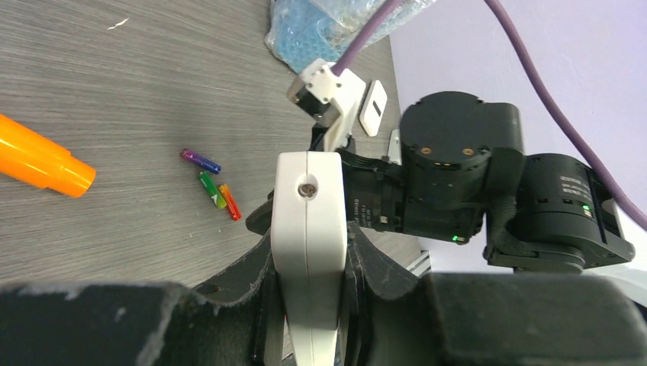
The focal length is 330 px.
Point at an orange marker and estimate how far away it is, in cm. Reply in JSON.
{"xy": [37, 162], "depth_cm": 21.0}
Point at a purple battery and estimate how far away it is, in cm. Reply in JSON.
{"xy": [189, 155], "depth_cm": 32.5}
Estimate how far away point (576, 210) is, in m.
0.213
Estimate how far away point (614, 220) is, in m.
0.223
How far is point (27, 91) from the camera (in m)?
0.233
